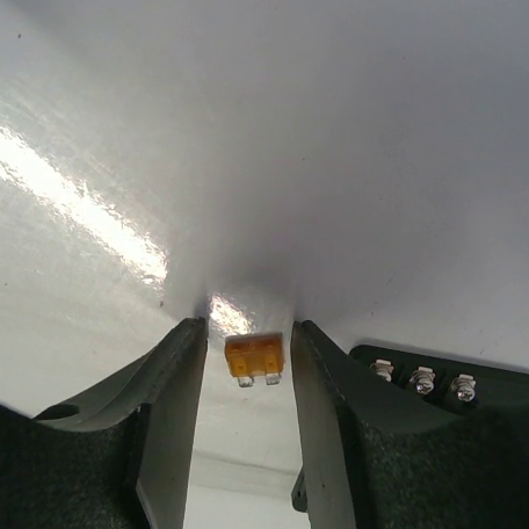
Query: lateral offset of the small black plastic fuse box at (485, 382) from the gripper fingers?
A. left 3.3 inches
B. right 3.3 inches
Result: B. right 3.3 inches
Query: how much left or right till im lined up with the small orange blade fuse
Result: right 0.2 inches
